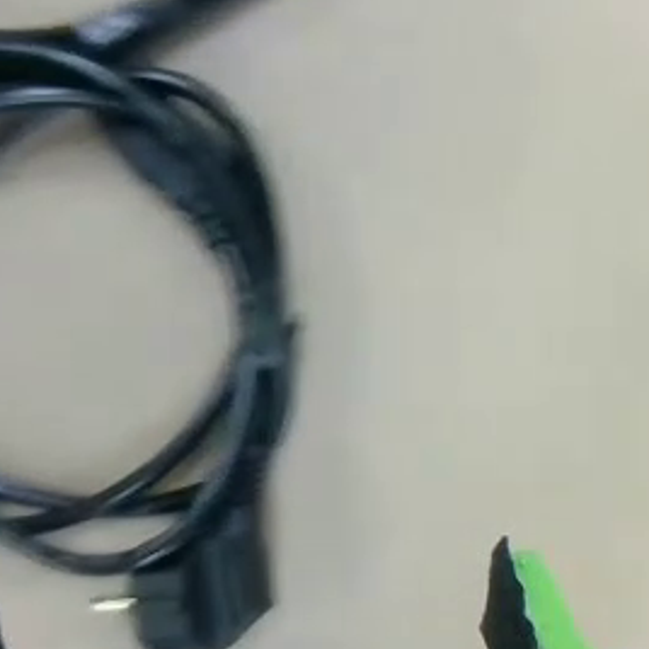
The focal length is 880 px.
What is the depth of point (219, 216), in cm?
24.7
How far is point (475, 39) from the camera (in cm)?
24.8
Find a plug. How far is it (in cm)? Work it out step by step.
Pixel: (202, 596)
Edge pixels: (139, 639), (265, 554)
Size in the image = sqrt((265 - 139)**2 + (639 - 554)**2) = 152 px
Real size ~ 4.5 cm
Depth = focal length * real size / size in the image = 880 * 4.5 / 152 = 26.1 cm
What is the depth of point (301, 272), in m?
0.262
